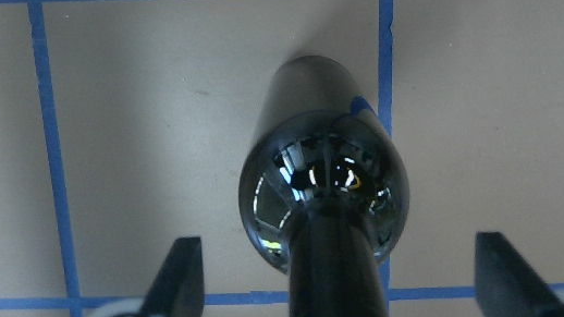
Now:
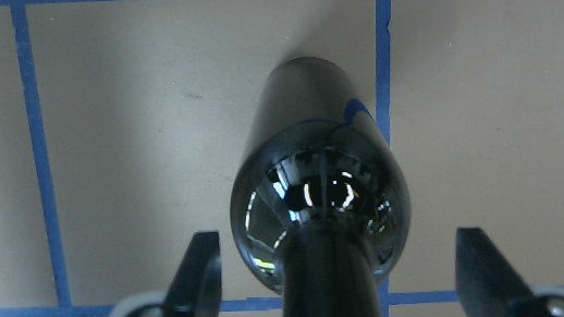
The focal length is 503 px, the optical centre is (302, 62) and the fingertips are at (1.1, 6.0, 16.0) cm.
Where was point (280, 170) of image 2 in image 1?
[286, 156]
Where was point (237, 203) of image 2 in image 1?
[245, 188]
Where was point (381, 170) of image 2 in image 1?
[382, 157]
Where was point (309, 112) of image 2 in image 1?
[314, 104]
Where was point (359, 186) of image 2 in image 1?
[361, 172]
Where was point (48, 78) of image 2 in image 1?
[62, 74]
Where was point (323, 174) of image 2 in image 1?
[327, 159]
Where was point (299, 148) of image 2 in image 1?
[304, 135]
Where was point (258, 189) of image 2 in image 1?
[265, 174]
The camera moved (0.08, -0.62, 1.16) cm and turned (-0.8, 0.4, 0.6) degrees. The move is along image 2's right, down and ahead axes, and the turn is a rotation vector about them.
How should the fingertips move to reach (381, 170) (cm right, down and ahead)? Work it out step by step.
Same point in image 1: (382, 157)
Lens distortion: small
With the camera's turn undone = (382, 157) rotated by (0.8, -0.4, -0.6) degrees = (379, 149)
Parallax in y = 149 − 170 = -21 px
Pixels from centre = 149 − 62 = 87 px
Depth = (focal length × move down − pixels from centre × move ahead) / parallax = (503 × (-0.62) − 87 × 1.16) / (-21) = (-311.86 − 100.92) / (-21) = -412.78 / (-21) = 19.7 cm
Right of the camera = (x − centre x) × depth / focal length = (381 − 302) × 19.7 / 503 = 3.1 cm
Down from the camera = (y − centre y) × depth / focal length = (170 − 62) × 19.7 / 503 = 4.2 cm
Offset = (right, down, depth) − fingertips = (3.1, 4.2, 19.7) − (1.1, 6.0, 16.0) = (2.0, -1.8, 3.7) cm
Between the fingers? no
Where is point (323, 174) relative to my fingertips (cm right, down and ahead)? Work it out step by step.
Same point in image 1: (327, 159)
Lens distortion: small
With the camera's turn undone = (327, 159) rotated by (0.8, -0.4, -0.6) degrees = (324, 151)
Parallax in y = 151 − 174 = -23 px
Pixels from centre = 151 − 62 = 89 px
Depth = (focal length × move down − pixels from centre × move ahead) / parallax = (503 × (-0.62) − 89 × 1.16) / (-23) = (-311.86 − 103.24) / (-23) = -415.1 / (-23) = 18.0 cm
Right of the camera = (x − centre x) × depth / focal length = (323 − 302) × 18.0 / 503 = 0.8 cm
Down from the camera = (y − centre y) × depth / focal length = (174 − 62) × 18.0 / 503 = 4.0 cm
Offset = (right, down, depth) − fingertips = (0.8, 4.0, 18.0) − (1.1, 6.0, 16.0) = (-0.3, -2.0, 2.0) cm
Between the fingers? no
